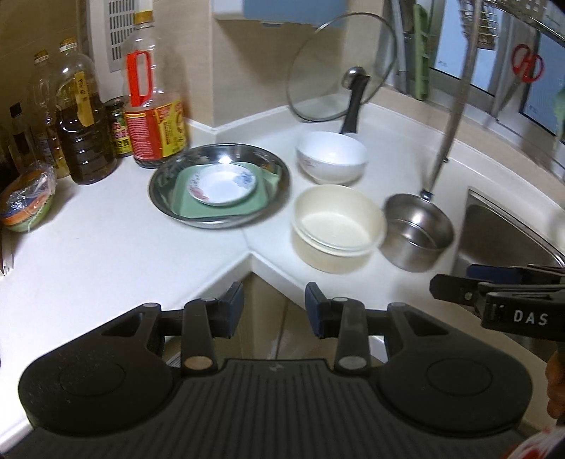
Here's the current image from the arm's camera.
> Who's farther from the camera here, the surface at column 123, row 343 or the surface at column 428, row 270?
The surface at column 428, row 270 is the more distant one.
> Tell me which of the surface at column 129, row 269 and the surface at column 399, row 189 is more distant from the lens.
The surface at column 399, row 189 is further.
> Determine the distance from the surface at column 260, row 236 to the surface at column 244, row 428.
Best guess: 308 mm.
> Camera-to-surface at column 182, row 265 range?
Its depth is about 303 mm.
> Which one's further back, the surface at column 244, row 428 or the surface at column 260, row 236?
The surface at column 260, row 236 is farther.
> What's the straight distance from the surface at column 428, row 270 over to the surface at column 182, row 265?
It's about 323 mm.
